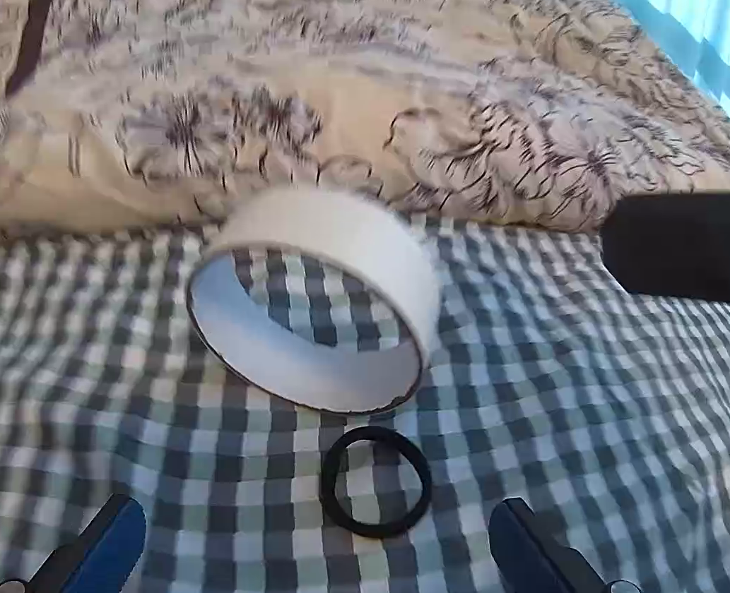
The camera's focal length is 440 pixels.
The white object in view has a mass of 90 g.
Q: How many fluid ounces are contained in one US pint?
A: 16 US fluid ounces
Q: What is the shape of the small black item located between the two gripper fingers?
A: It is a thin circular ring.
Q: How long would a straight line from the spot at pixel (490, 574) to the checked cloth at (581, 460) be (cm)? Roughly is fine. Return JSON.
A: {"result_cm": 6}
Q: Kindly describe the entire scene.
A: A wide white band resembling a roll of tape and a smaller black ring appear over a cloth with a dark and white checked pattern. Cream fabric with dark floral line drawings lies behind them, and a light blue area is visible at the upper right. Two dark gripper fingers enter from the bottom, and a black object extends in from the right edge.
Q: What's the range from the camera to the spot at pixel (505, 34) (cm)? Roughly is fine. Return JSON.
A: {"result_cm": 40}
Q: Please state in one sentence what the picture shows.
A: The picture shows a wide white ring and a thinner black ring on a checked cloth, with floral fabric behind them.
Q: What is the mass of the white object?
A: 90 g
